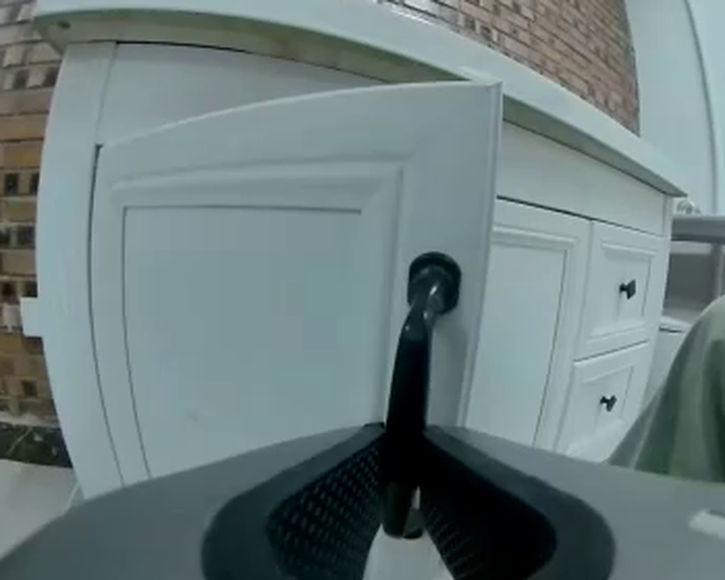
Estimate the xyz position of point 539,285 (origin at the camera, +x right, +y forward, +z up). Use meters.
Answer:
(0.232, 0.374, 0.004)

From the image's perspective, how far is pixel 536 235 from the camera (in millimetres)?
357

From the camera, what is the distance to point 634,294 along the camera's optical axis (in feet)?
1.54

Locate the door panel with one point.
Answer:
[260, 314]

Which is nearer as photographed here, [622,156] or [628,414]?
[622,156]

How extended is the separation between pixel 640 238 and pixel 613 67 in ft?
4.29

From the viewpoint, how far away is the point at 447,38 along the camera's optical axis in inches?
9.22

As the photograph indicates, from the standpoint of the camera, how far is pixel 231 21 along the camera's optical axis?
0.618 feet

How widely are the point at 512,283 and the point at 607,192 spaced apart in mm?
256

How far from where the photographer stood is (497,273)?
0.35 metres

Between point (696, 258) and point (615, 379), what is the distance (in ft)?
3.57

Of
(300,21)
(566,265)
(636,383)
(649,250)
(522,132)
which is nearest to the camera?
(300,21)

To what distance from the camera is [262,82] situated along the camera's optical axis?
235 millimetres

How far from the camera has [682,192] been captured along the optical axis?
0.44 m

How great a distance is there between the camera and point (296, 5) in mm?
191

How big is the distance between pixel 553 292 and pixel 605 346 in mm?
199

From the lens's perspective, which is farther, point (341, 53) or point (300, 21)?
point (341, 53)

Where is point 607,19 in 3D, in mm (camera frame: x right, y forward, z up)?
(1182, 958, 1359)
